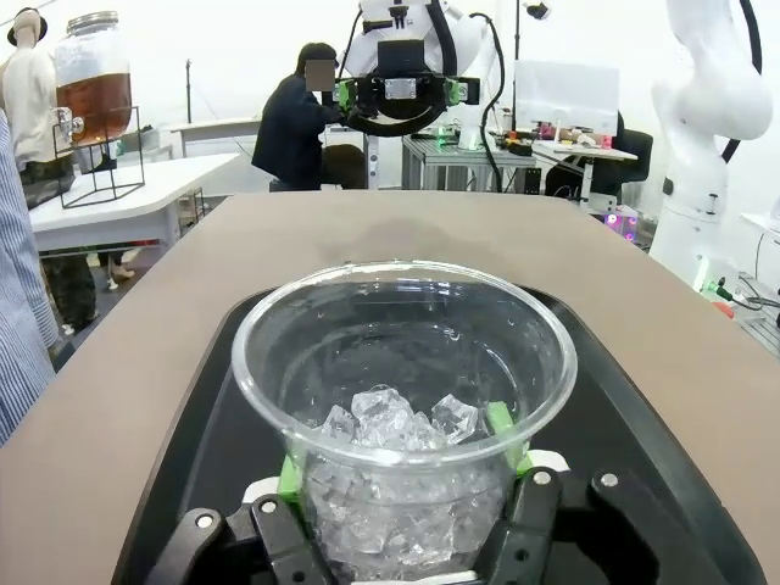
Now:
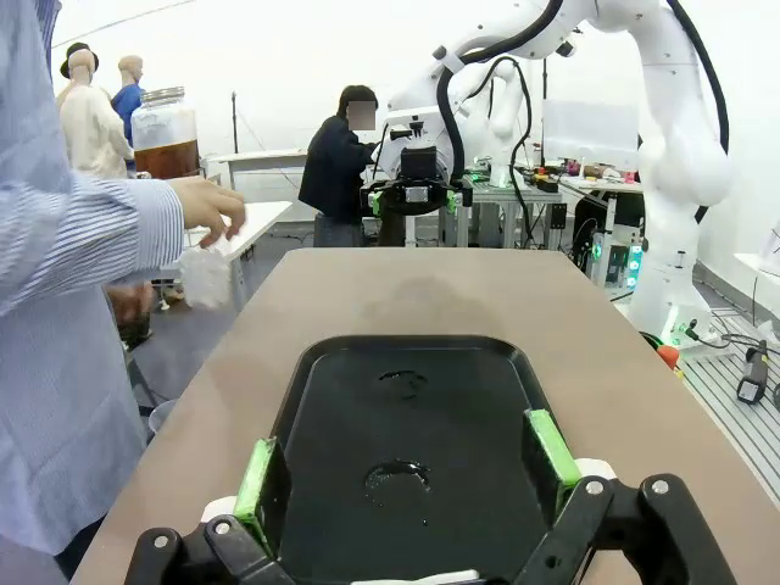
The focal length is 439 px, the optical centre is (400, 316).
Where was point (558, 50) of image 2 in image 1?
[532, 11]
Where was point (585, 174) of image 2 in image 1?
[560, 138]
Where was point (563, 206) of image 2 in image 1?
[537, 171]
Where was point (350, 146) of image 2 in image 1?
[308, 105]
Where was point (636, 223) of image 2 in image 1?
[613, 191]
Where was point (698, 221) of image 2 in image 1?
[726, 160]
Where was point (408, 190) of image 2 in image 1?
[389, 83]
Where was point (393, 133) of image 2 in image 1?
[366, 24]
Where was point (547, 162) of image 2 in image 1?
[518, 128]
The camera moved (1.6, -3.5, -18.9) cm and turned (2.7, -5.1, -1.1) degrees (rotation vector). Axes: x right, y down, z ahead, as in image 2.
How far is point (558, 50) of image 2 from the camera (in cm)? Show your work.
Match in image 1: (532, 11)
Lens distortion: too large to triangulate
Depth: about 250.3 cm
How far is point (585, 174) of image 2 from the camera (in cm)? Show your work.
Match in image 1: (560, 138)
Lens distortion: too large to triangulate
Depth: about 253.8 cm
